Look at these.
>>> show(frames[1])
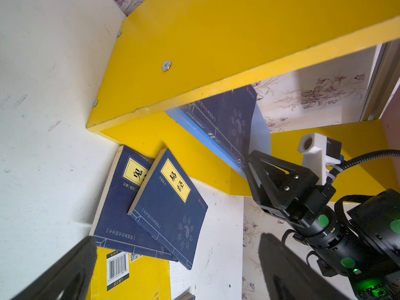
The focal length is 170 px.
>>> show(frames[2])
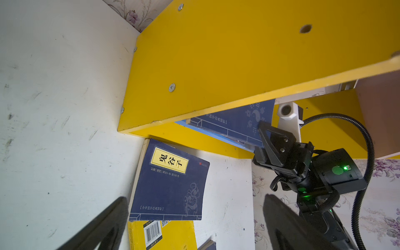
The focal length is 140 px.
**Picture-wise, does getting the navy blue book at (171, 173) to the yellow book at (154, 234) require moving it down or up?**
down

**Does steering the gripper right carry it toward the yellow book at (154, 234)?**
no

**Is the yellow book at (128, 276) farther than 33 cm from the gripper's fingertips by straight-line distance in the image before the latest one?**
no

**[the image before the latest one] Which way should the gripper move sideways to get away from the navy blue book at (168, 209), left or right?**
right

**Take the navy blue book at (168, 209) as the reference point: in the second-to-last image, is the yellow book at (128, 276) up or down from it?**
down

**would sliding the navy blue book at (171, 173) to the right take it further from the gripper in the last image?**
no

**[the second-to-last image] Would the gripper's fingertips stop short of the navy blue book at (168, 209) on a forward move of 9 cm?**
yes

